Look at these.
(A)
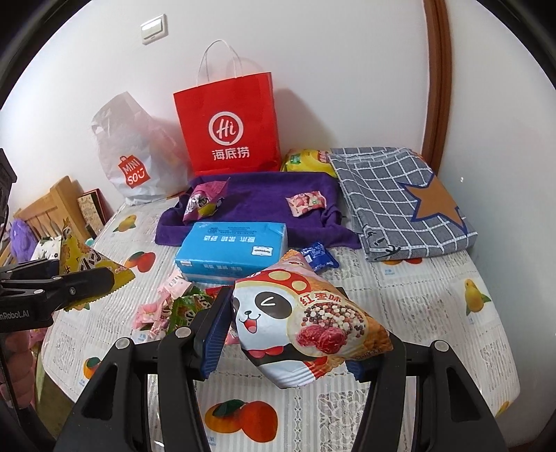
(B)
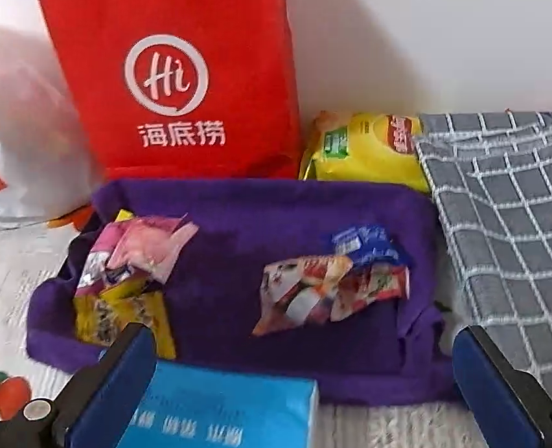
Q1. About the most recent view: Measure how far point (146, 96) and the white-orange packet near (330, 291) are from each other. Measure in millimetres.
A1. around 249 mm

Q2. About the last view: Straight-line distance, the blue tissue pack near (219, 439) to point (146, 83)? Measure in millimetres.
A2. around 306 mm

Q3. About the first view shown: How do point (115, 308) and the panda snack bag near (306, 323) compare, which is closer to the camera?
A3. the panda snack bag near (306, 323)

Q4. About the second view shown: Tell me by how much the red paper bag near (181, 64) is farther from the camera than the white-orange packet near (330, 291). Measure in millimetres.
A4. around 54 mm

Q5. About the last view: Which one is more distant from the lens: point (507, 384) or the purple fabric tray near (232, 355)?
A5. the purple fabric tray near (232, 355)

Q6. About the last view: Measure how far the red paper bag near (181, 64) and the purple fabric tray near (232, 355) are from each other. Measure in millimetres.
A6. around 253 mm

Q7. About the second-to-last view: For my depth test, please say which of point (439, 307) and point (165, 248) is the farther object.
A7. point (165, 248)

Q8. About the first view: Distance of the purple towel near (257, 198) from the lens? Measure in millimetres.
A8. around 471 mm

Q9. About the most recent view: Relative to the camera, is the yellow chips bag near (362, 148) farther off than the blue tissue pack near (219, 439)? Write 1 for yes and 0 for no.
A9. 1

